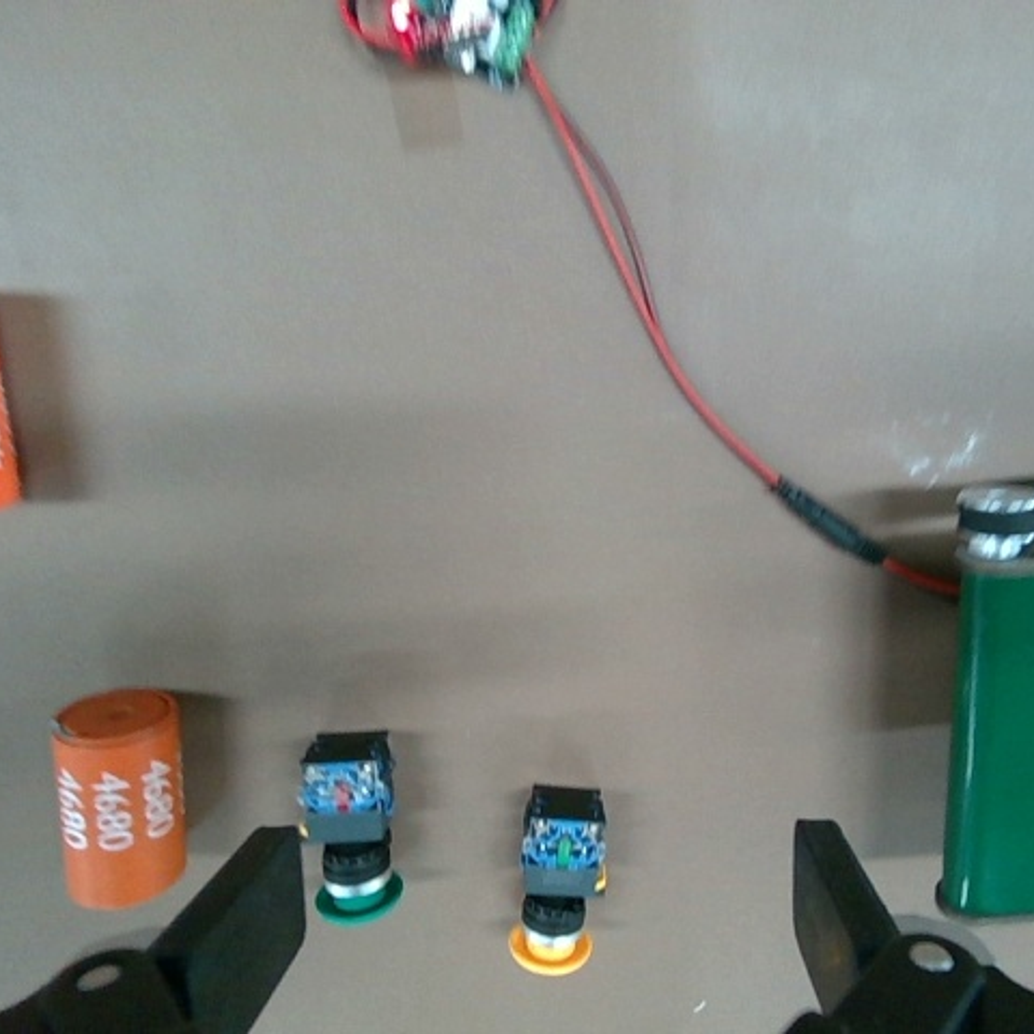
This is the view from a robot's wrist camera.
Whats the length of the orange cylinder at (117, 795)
Around 8.9 cm long.
